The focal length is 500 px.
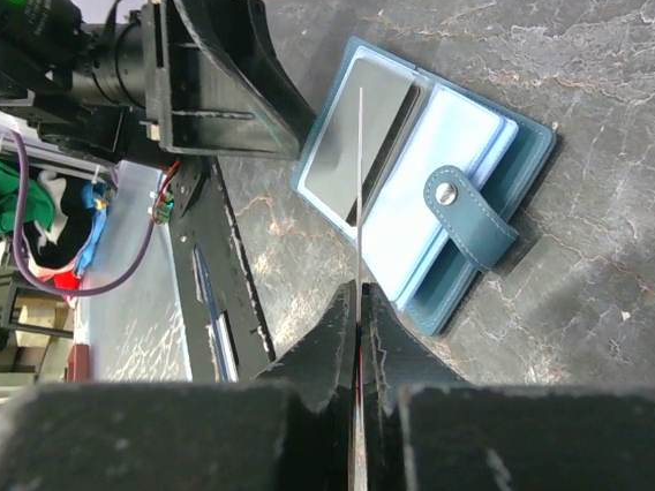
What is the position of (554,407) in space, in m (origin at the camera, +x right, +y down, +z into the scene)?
(0.015, 0.011, 0.032)

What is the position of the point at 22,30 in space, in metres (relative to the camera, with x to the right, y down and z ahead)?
(-0.175, -0.124, 0.296)

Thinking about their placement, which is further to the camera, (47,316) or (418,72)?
(47,316)

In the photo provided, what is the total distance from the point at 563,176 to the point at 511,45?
0.241 ft

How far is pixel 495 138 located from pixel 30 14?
0.273 meters

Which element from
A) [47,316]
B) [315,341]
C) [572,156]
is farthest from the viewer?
[47,316]

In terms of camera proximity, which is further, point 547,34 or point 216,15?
point 216,15

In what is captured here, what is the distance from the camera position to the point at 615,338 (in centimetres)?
16.1

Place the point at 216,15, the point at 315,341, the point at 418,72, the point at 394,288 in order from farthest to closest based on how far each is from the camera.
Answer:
1. the point at 216,15
2. the point at 418,72
3. the point at 394,288
4. the point at 315,341

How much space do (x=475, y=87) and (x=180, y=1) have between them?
0.549ft

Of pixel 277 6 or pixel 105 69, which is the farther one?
pixel 277 6

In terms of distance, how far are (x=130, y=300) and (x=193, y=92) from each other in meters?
0.440

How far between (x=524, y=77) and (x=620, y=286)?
0.334ft

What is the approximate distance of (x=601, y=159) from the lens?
6.92 inches

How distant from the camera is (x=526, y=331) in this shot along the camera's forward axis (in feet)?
0.623

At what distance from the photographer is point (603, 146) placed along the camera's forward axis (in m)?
0.176

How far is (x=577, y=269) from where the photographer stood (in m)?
0.177

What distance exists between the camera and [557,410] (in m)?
0.031

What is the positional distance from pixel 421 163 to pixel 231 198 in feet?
0.866

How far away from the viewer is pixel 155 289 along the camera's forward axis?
1.945 ft

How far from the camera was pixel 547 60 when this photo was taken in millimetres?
203

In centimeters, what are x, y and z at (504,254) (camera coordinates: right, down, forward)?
(7.5, 0.4, 20.5)

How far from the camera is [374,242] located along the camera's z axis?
0.258 metres
